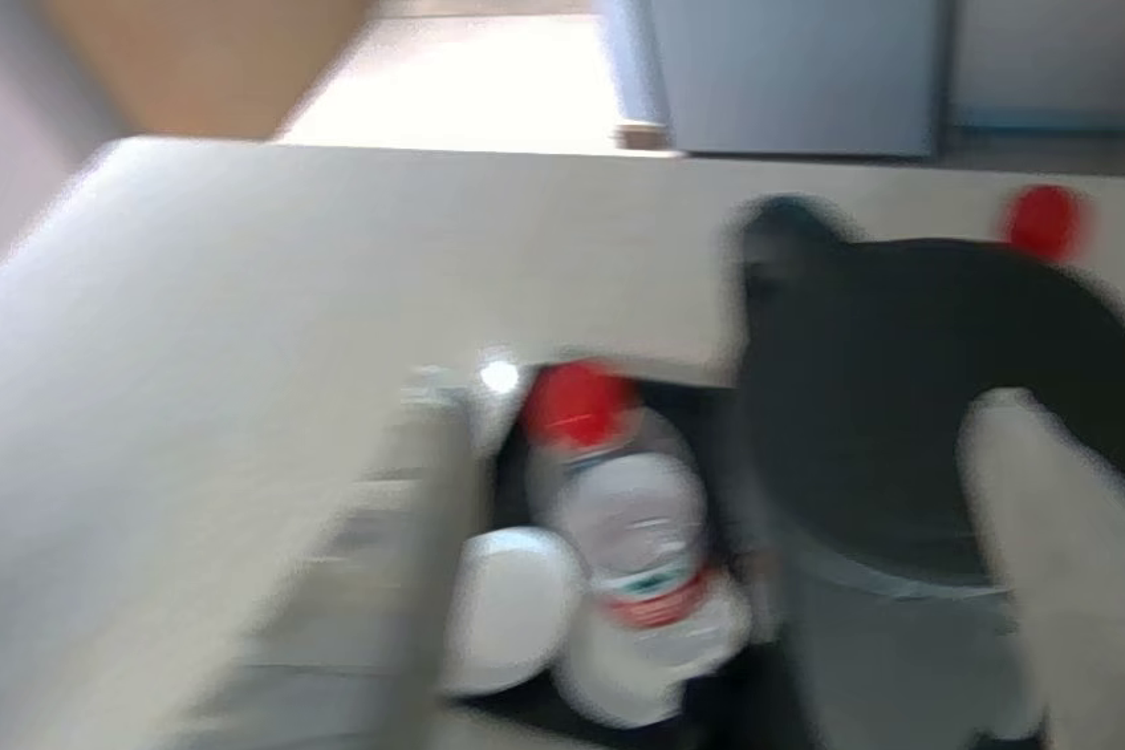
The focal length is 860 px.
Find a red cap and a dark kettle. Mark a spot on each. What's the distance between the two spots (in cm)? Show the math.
Red cap: pixel (1046, 221), depth: about 54.9 cm
Dark kettle: pixel (934, 398), depth: about 22.3 cm
Offset in the image plane: about 23.2 cm
Depth offset = 54.9 - 22.3 = 32.6 cm
Total distance = sqrt(offset in the image plane^2 + depth offset^2) = sqrt(23.2^2 + 32.6^2) = 40.0 cm
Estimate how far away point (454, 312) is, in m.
0.625
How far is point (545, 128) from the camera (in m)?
2.261
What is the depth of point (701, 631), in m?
0.443
